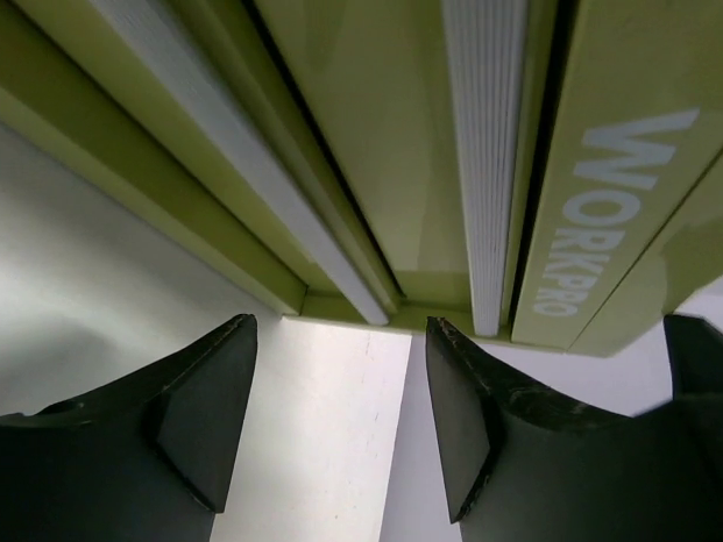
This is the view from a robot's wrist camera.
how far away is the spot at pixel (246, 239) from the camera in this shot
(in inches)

approx. 8.7in

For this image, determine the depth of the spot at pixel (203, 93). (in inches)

approx. 3.9in

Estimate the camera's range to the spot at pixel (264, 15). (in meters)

approx. 0.095m

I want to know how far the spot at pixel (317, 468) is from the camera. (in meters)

approx. 0.396m

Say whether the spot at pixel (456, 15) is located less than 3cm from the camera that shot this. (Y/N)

N

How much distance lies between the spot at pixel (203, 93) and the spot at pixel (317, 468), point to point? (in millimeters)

approx. 363mm

